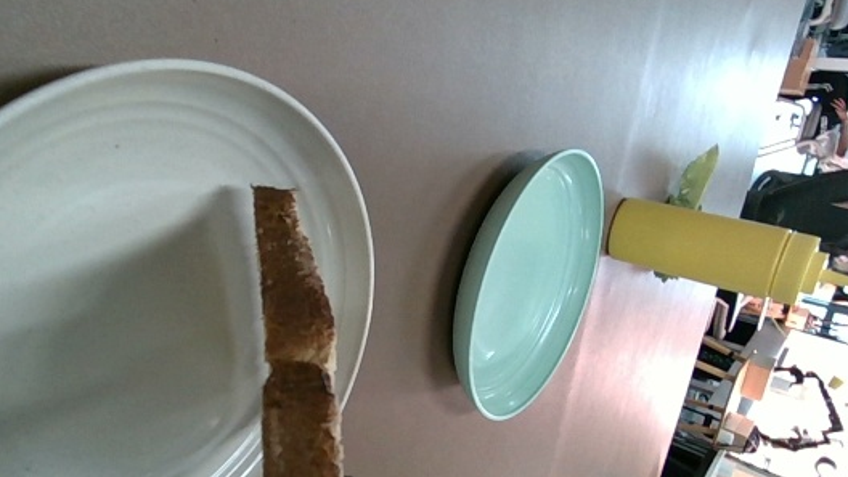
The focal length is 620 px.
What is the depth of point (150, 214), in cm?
21.0
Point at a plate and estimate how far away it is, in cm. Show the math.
Location: (530, 267)
Opposite edges: (483, 413), (570, 149)
Span in pixels = sqrt((570 - 483)**2 + (413 - 149)**2) = 278 px
Actual span ~ 19.7 cm
Depth = focal length * actual span / span in pixels = 620 * 19.7 / 278 = 43.9 cm
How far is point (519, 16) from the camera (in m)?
0.379
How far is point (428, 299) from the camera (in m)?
0.385
